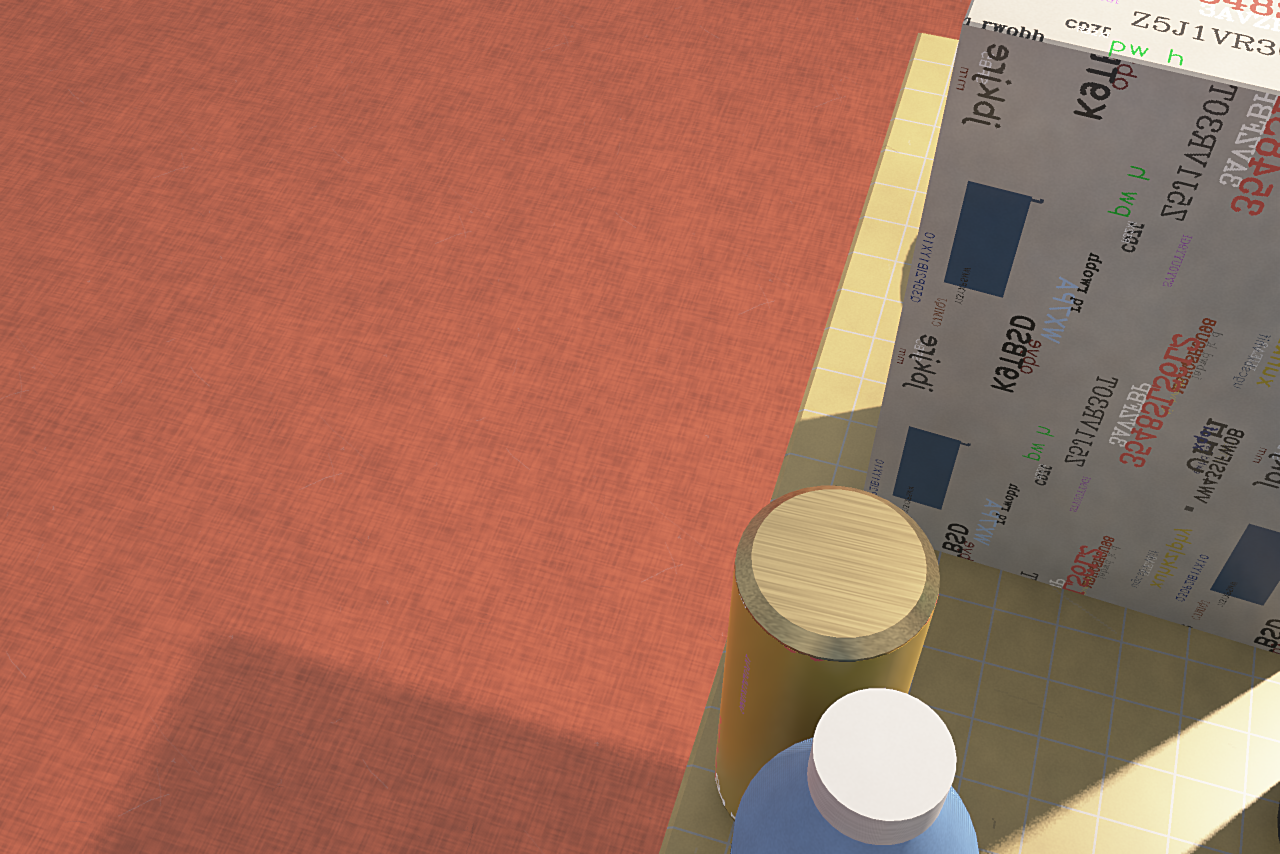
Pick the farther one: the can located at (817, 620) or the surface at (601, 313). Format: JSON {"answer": "surface at (601, 313)"}
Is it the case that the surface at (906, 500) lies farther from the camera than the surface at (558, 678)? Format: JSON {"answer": false}
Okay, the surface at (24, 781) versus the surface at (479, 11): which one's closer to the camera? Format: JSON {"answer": "surface at (24, 781)"}
